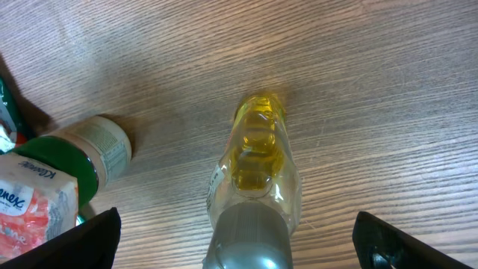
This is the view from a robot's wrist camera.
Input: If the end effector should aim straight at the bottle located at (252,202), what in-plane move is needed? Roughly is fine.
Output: 7 millimeters right, 8 millimeters up.
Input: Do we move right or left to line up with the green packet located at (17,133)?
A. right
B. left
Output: B
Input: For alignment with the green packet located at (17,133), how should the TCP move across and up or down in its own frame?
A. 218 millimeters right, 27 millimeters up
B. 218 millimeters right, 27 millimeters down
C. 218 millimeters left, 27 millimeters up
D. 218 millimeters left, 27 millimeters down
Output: D
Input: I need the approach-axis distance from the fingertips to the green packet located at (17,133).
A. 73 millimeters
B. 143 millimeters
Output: B
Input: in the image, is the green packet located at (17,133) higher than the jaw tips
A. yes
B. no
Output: A
